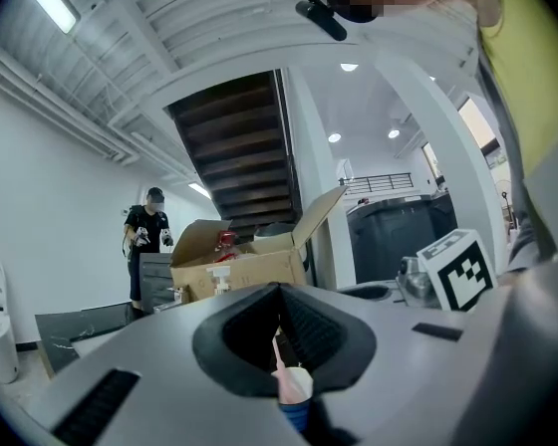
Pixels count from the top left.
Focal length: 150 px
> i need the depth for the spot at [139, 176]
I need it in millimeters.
About 2005 mm from the camera.
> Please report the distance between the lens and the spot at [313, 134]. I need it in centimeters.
The depth is 81 cm.
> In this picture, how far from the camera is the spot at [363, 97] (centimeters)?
Looks like 347 cm.
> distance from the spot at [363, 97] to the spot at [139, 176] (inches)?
Somewhere around 247 in.
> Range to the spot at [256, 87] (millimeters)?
I'd say 1224 mm.
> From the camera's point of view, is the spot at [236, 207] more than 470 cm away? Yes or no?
no
